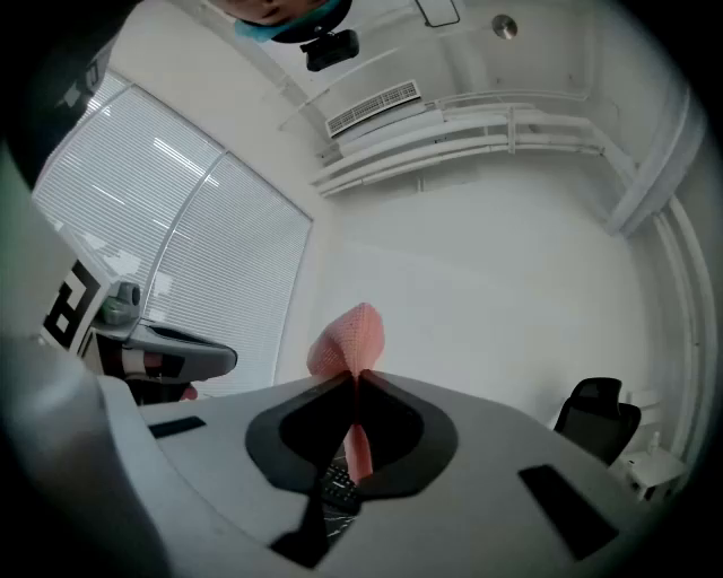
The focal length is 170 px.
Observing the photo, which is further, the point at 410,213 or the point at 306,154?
the point at 306,154

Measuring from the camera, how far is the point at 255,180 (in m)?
1.197

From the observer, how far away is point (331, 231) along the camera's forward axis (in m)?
1.940

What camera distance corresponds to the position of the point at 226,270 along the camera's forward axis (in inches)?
42.41

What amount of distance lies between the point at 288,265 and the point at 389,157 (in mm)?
1362

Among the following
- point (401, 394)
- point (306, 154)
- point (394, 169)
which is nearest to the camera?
point (401, 394)

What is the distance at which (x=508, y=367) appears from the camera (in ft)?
2.510

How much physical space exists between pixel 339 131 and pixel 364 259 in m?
1.212

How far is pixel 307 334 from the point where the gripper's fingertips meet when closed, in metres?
1.685

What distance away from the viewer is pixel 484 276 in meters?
0.998

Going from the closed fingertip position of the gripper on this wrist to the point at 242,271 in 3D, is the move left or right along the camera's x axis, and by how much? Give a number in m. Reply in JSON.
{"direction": "left", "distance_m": 0.931}

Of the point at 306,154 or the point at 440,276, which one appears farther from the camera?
the point at 306,154

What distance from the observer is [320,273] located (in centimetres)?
180.7

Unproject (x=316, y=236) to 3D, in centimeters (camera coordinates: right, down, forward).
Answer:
(-48.7, -55.1, 177.5)

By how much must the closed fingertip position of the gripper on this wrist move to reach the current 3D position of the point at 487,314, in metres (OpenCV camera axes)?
(0.801, 0.119, 0.820)

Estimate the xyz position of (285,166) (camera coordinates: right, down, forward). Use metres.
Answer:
(-0.766, -1.213, 1.414)

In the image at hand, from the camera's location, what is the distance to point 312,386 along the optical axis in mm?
80

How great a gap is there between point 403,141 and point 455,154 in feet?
1.449

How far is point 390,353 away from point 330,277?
96.5 centimetres

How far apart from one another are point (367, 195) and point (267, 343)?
6.109 feet

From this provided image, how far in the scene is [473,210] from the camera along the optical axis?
1.150 m

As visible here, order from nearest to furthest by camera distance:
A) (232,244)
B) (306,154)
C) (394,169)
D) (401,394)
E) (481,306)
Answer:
1. (401,394)
2. (481,306)
3. (232,244)
4. (394,169)
5. (306,154)

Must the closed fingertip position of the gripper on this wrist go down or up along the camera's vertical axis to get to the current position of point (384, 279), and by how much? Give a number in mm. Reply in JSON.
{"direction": "up", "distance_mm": 117}

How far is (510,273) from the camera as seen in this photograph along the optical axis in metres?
0.910

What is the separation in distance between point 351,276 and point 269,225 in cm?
88.0

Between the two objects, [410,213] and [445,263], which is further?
[410,213]

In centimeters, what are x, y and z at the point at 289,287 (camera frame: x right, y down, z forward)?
(-67.9, 0.1, 153.6)
